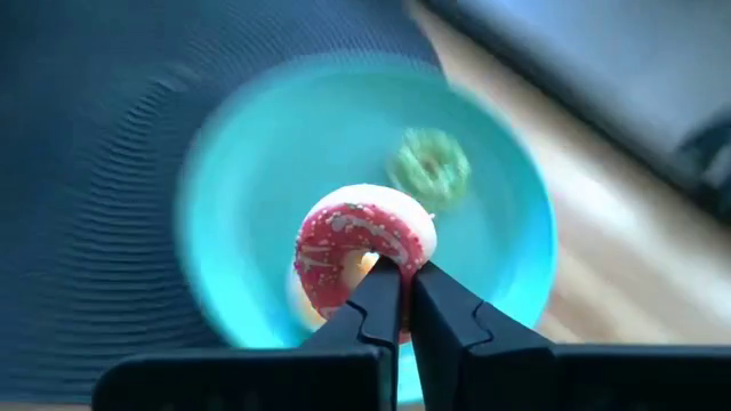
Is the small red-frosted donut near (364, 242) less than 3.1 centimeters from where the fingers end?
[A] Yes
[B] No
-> A
